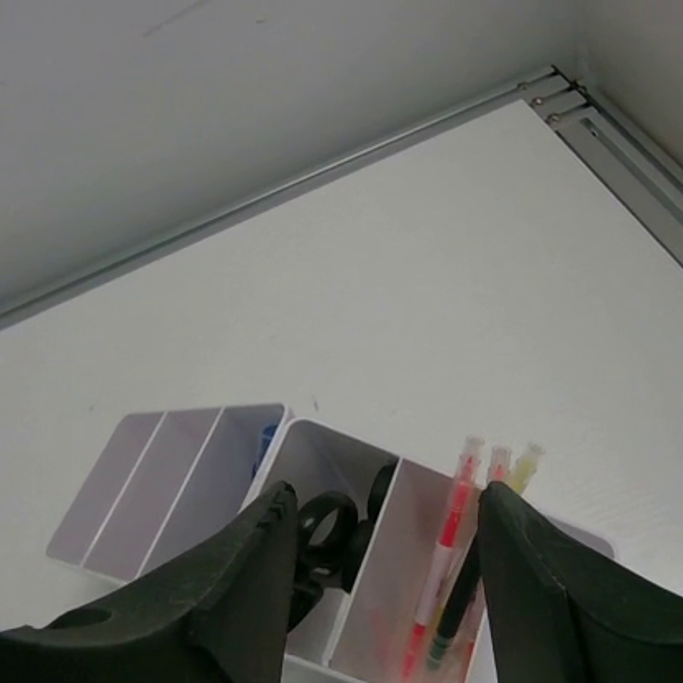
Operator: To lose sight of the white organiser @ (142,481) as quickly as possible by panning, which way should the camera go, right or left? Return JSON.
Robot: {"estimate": "right"}
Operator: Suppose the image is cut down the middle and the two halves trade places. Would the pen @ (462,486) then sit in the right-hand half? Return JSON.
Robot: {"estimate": "no"}
